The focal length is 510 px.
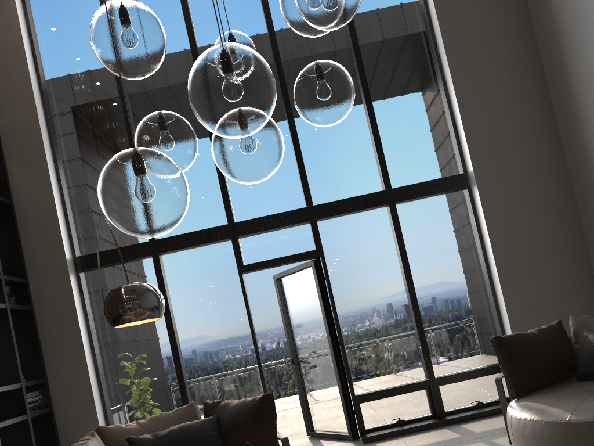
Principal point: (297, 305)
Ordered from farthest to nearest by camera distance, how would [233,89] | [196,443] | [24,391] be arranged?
[24,391], [196,443], [233,89]

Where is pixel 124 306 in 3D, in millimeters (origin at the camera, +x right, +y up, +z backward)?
(-882, -3, -2596)

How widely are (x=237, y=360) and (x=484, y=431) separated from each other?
2539 millimetres

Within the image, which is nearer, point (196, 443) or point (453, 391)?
point (196, 443)

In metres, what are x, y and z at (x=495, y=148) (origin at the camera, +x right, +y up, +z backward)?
(2.05, 1.63, -5.25)

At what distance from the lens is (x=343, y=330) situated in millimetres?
5436

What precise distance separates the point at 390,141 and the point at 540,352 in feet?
9.17

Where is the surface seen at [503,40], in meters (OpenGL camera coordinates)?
(2.15, 2.76, -5.30)

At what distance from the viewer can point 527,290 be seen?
5.18 metres

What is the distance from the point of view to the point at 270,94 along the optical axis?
1.33m

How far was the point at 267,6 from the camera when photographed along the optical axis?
549 cm

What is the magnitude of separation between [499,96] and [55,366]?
533cm

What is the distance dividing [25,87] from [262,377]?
3.89 meters

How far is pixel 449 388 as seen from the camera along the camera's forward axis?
5.38 metres

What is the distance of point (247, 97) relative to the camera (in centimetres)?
129

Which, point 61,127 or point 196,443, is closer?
point 196,443

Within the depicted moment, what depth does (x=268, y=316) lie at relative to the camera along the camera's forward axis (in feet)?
75.0

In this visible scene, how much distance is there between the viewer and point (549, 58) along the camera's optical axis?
515cm

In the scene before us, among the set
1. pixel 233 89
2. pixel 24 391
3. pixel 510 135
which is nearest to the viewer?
pixel 233 89

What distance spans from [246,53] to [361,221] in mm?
4287

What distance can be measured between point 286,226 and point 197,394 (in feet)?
6.63

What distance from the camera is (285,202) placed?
550 centimetres

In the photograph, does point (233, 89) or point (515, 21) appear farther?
point (515, 21)
